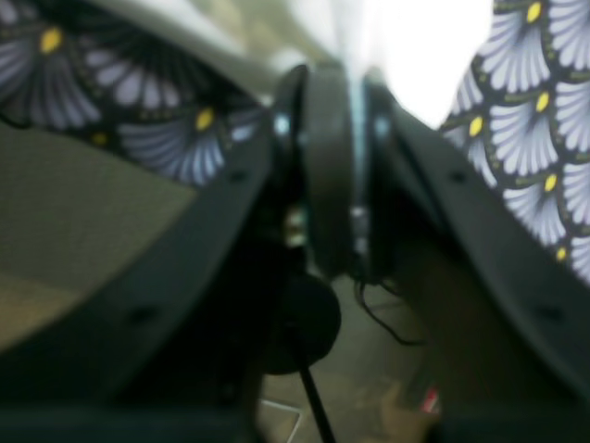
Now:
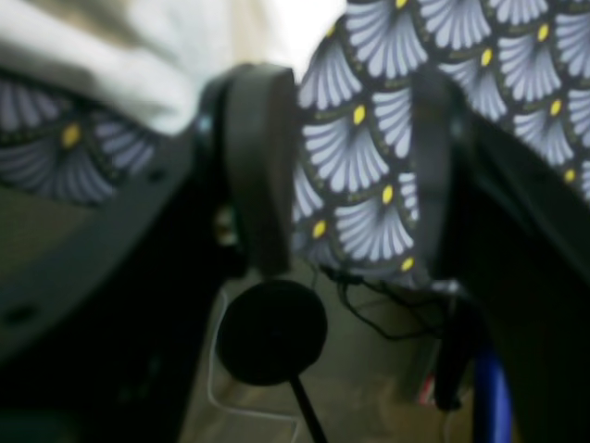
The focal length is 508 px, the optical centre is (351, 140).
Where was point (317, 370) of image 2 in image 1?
[325, 364]
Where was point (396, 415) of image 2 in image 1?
[397, 419]
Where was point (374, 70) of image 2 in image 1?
[497, 83]
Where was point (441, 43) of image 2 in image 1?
[564, 61]
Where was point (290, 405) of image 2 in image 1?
[298, 397]
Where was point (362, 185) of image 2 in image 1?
hidden
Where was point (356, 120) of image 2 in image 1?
[472, 132]
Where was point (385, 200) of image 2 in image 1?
hidden
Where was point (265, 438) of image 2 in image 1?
[268, 426]
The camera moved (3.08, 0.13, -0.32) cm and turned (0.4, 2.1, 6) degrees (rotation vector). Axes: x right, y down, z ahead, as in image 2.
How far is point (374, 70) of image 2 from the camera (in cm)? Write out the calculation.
Same point in image 1: (497, 83)
Lens distortion: small
Without the rotation = (497, 83) rotated by (-0.4, -2.1, -6) degrees = (470, 73)
Shift in x = 470 - 374 = 96 px
Pixels from centre = 470 - 351 = 119 px
Depth = (focal length * move right - pixels from centre * move ahead) / shift = (508 * 3.08 - 119 * (-0.32)) / 96 = (1564.64 - (-38.08)) / 96 = 1602.72 / 96 = 16.7 cm
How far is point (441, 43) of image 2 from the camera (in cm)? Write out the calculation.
Same point in image 1: (564, 61)
Lens distortion: small
Without the rotation = (564, 61) rotated by (-0.4, -2.1, -6) degrees = (533, 45)
Shift in x = 533 - 441 = 92 px
Pixels from centre = 533 - 351 = 182 px
Depth = (focal length * move right - pixels from centre * move ahead) / shift = (508 * 3.08 - 182 * (-0.32)) / 92 = (1564.64 - (-58.24)) / 92 = 1622.88 / 92 = 17.6 cm
